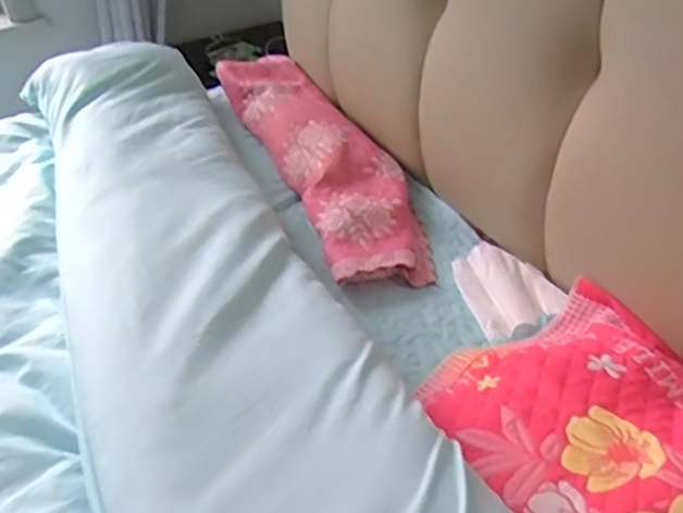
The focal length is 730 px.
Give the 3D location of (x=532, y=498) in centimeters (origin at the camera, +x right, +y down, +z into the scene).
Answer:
(17.5, 22.2, 66.8)

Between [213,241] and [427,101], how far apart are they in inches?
16.74

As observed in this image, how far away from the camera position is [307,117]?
131.6cm

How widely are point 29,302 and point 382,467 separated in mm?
605

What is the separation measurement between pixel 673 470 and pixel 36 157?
3.642 ft

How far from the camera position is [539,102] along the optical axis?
0.948 m

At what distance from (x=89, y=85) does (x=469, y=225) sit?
70.8 cm

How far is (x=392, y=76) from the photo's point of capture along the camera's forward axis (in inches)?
49.22

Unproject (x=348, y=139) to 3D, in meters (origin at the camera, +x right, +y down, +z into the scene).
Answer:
(0.012, -0.203, 1.268)

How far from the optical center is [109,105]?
123.8cm

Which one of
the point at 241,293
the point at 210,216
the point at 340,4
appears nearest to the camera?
the point at 241,293

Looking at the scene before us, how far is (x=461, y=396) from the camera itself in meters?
0.813

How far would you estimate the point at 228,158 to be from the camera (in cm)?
118.8

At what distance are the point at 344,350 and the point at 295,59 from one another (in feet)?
3.019

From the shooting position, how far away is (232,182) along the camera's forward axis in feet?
3.545

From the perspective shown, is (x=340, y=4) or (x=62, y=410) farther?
(x=340, y=4)

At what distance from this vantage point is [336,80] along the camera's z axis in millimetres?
1359

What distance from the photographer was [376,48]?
49.21 inches

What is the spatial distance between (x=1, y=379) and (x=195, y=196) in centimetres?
34.3

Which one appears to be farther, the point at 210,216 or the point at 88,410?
the point at 210,216

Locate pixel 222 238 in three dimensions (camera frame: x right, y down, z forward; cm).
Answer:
(-15.1, -2.3, 92.3)

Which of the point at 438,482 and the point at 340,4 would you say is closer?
the point at 438,482

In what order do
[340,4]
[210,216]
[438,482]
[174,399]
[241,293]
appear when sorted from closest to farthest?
[438,482], [174,399], [241,293], [210,216], [340,4]
